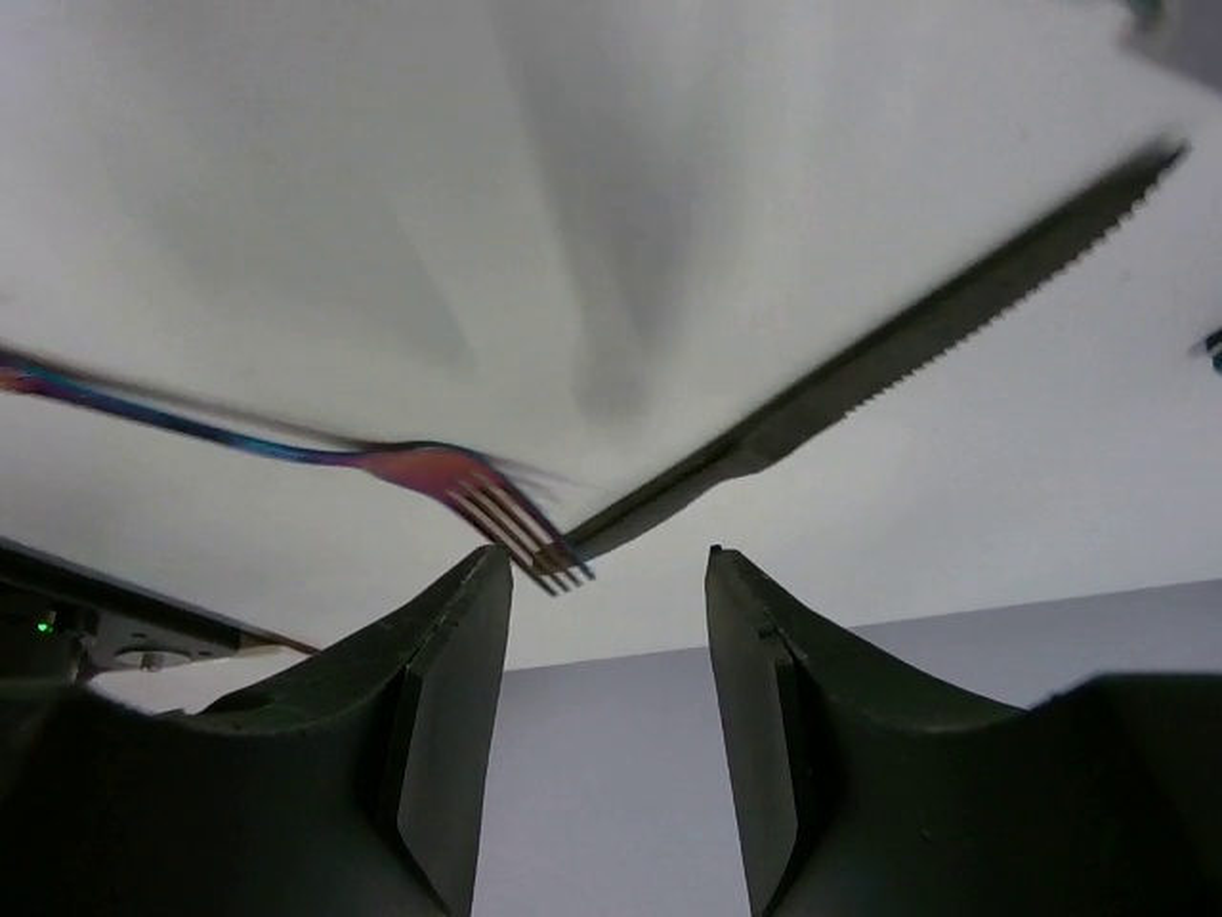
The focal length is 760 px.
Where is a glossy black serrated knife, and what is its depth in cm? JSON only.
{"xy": [1007, 276], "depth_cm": 14.3}
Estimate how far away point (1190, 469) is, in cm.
24.7
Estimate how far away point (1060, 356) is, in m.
0.175
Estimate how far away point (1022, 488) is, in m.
0.250
